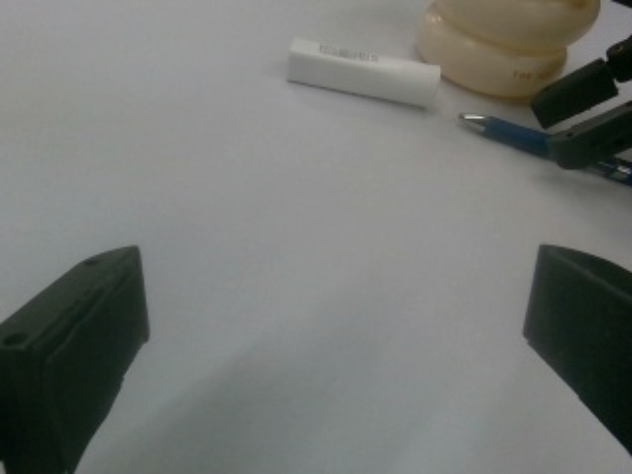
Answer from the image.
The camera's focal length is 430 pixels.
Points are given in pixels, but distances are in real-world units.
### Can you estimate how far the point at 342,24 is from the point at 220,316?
26.9cm

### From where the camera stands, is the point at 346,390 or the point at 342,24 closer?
the point at 346,390

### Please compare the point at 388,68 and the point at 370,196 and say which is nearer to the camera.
the point at 370,196

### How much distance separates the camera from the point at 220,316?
14.8cm

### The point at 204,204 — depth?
18.0cm

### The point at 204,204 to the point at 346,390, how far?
9.5cm

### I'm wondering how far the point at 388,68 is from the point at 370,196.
9.2cm

